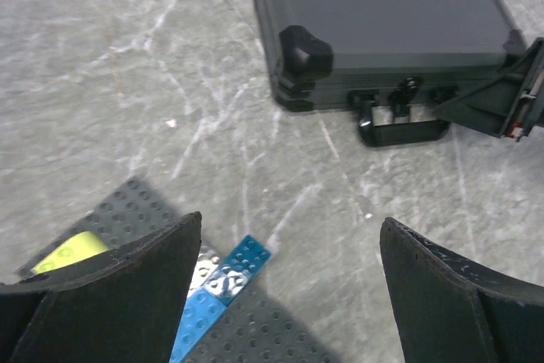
- the case near (363, 54) camera distance: 35.0 cm.
- the case near (363, 54) left/right from fingers: Right 6.8 cm.
